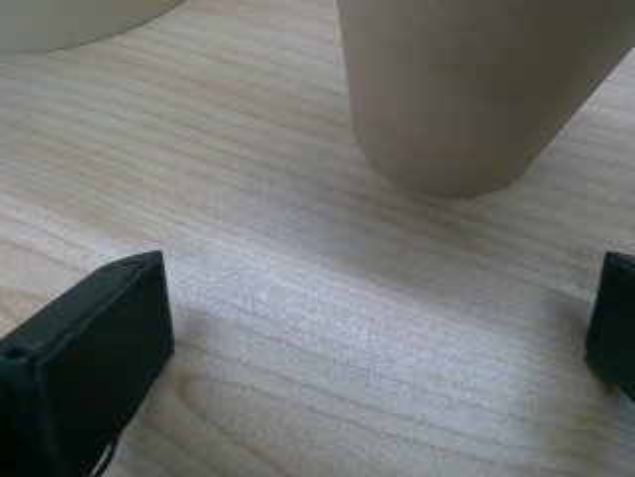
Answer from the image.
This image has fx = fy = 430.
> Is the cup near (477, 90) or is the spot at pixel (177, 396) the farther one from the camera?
the spot at pixel (177, 396)
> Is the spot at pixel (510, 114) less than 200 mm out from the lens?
yes
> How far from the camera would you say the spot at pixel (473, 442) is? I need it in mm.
88 mm
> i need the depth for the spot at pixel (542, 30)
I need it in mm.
60 mm
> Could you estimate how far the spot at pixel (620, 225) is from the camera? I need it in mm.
107 mm
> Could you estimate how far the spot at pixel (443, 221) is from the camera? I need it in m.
0.111 m
